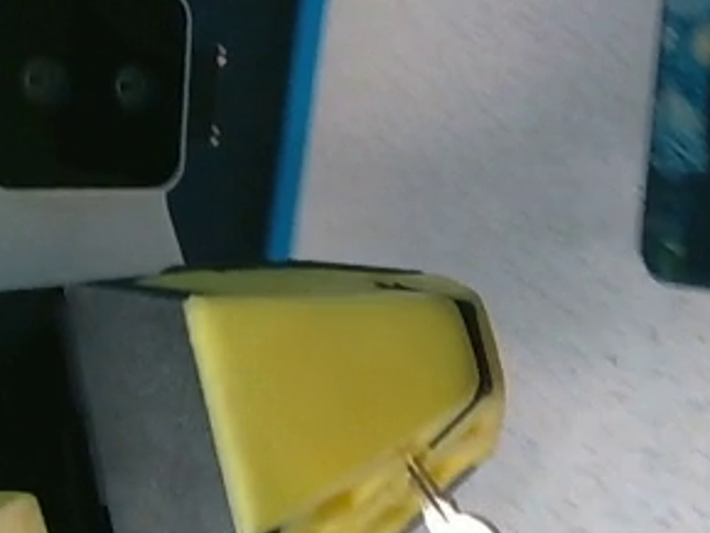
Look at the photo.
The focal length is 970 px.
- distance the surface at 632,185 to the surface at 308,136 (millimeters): 421
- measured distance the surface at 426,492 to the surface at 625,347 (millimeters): 263
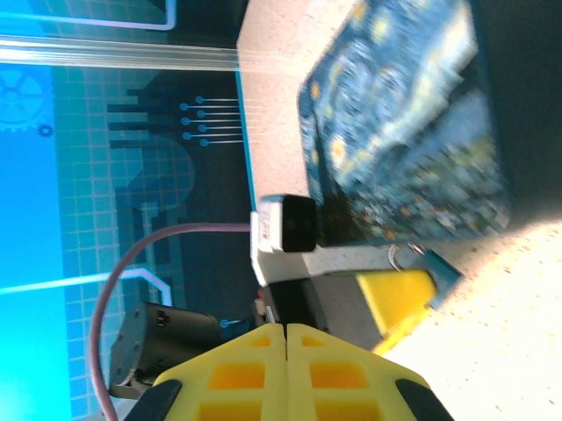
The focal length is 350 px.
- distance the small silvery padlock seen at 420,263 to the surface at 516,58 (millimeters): 110
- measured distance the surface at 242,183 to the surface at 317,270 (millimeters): 435
